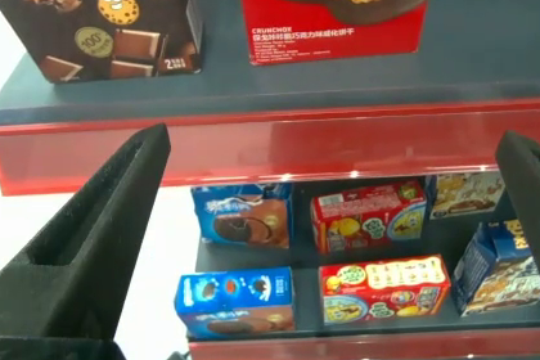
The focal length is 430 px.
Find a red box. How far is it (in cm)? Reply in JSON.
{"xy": [383, 288], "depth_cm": 47.6}
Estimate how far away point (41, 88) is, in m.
0.241
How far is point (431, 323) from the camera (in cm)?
52.4
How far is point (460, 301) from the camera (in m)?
0.524
